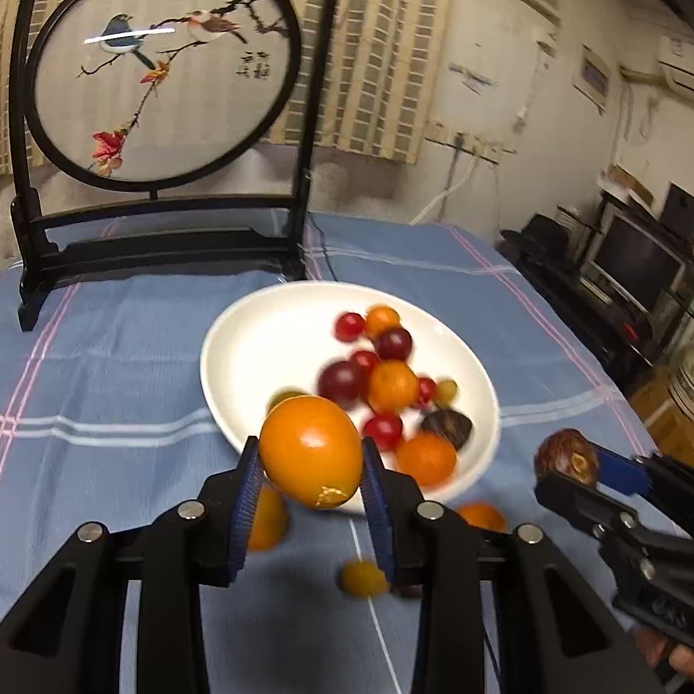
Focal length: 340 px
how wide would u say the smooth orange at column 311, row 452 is around 1.3 in
